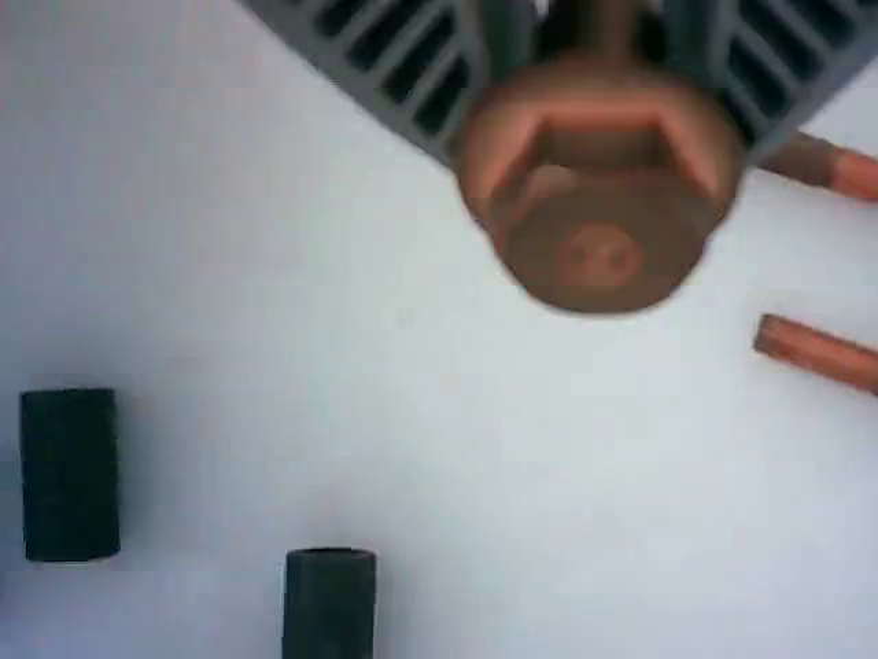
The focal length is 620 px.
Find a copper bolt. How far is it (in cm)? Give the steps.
Location: (790, 342)
Opposite edges: (813, 372), (827, 334)
Span in pixels = √((827 - 813)² + (372 - 334)²) = 40 px
Actual span ≈ 1.7 cm
Distance = focal length × actual span / span in pixels = 620 × 1.7 / 40 = 26.4 cm
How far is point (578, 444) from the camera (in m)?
0.280
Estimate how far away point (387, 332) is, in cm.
28.5
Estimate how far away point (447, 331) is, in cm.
28.4
